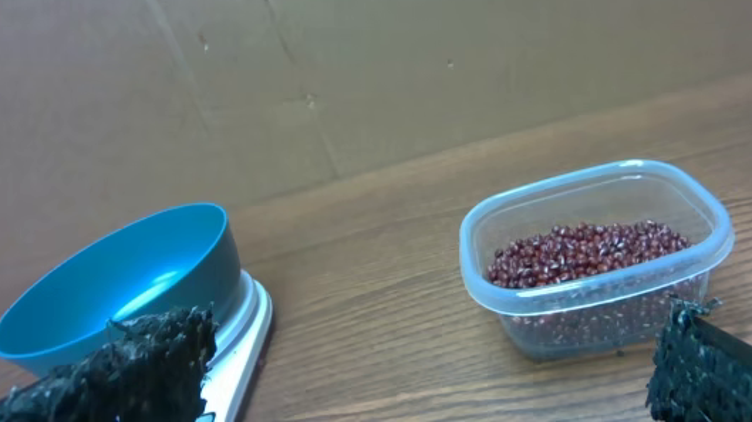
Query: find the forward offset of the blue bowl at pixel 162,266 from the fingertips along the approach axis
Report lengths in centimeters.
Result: 27.6 cm
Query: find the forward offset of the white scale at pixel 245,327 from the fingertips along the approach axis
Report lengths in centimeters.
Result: 20.5 cm
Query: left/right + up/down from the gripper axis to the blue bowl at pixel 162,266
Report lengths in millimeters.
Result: left by 260 mm, down by 193 mm
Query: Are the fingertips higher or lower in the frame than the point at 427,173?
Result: lower
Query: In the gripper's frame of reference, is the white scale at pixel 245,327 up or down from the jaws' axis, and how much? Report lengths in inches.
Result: down by 7.8 in
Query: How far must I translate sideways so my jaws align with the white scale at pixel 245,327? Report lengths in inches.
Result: left by 6.1 in
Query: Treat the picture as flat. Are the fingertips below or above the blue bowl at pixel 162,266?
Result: below
